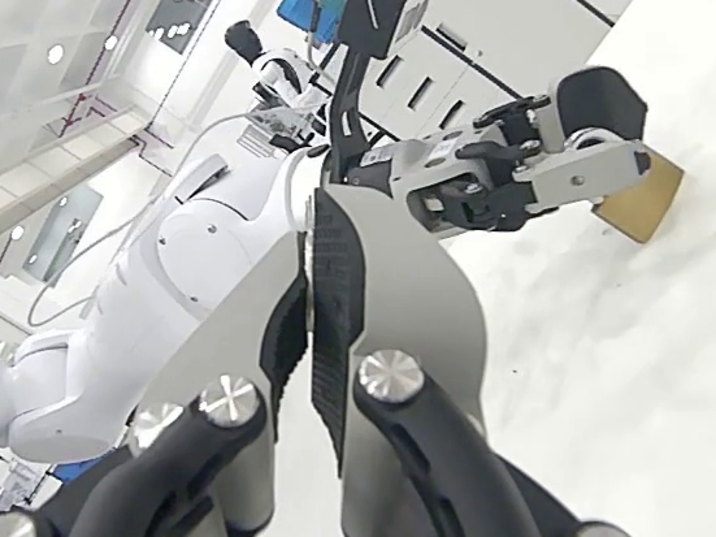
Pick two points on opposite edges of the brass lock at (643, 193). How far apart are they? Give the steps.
True size ≈ 4.4 cm
Opposite edges: (617, 229), (669, 160)
Apparent size = √((669 - 617)² + (229 - 160)²) = 86 px
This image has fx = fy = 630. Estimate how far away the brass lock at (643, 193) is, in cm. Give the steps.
Distance from the camera = focal length × true size / apparent size = 630 × 4.4 / 86 = 32.2 cm
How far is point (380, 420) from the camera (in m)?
0.087
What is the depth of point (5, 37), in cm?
572.1
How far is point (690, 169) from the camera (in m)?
0.324
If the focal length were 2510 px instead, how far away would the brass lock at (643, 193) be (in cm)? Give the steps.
Distance from the camera = focal length × true size / apparent size = 2510 × 4.4 / 86 = 128.4 cm
